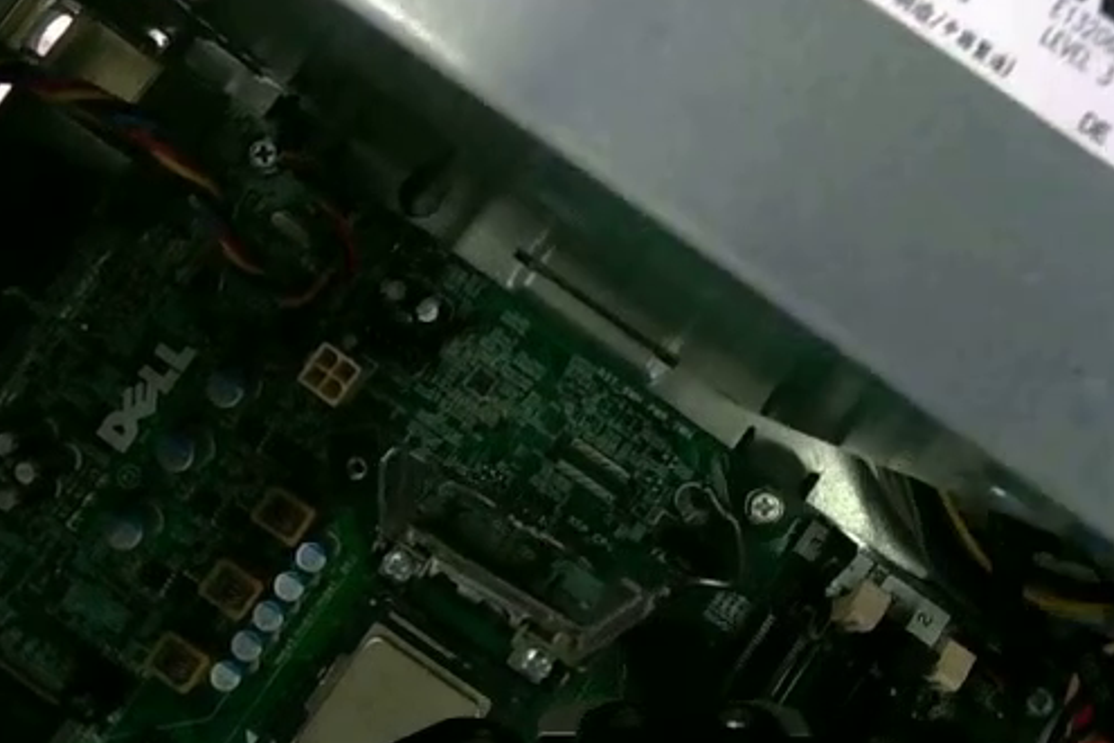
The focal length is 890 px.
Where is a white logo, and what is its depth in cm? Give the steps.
Pixel: (122, 422)
Endpoints: (108, 445), (176, 352)
Size in pixels = √((176 − 108)² + (445 − 352)²) = 115 px
Actual size ≈ 2.5 cm
Distance from the camera = focal length × actual size ÷ size in pixels = 890 × 2.5 ÷ 115 = 19.3 cm
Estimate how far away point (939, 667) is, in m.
0.173
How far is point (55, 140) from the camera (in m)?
0.157
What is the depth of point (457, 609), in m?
0.188
